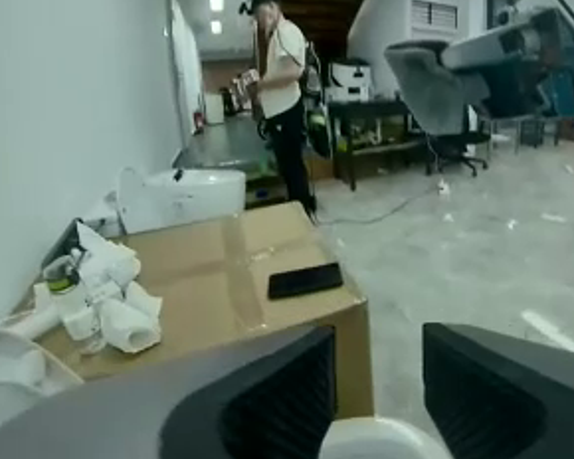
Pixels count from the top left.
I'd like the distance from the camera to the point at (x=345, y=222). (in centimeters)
226.5 centimeters

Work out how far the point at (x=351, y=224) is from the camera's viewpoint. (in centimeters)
221.6 centimeters

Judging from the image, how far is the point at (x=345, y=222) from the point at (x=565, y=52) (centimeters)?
208.3 centimeters

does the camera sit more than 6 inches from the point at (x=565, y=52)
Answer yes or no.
Yes

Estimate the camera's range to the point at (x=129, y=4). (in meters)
1.772 meters

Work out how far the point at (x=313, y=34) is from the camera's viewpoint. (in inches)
149.5 inches

